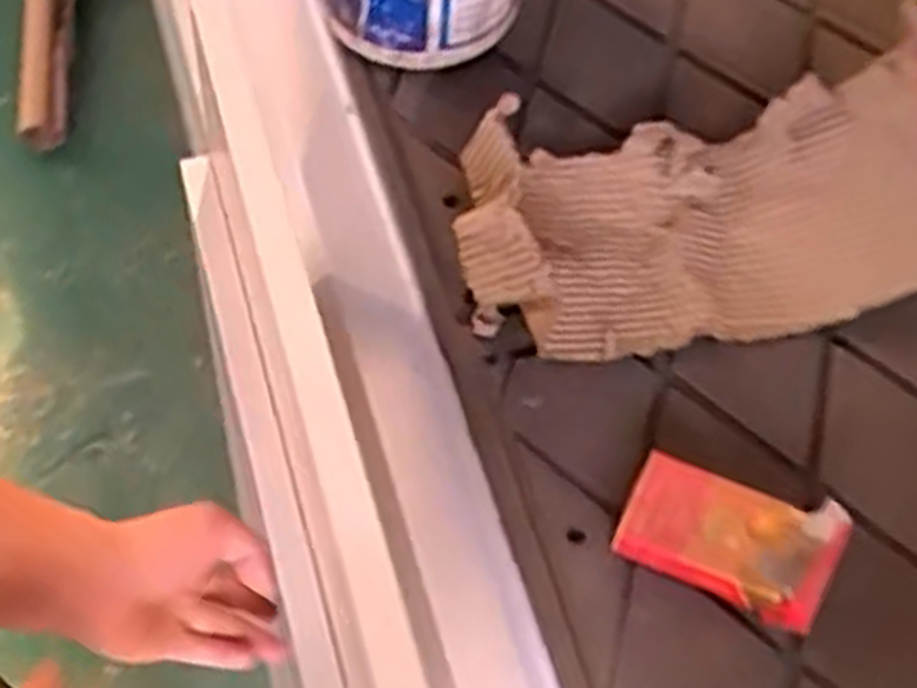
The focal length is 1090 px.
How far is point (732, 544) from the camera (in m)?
0.57
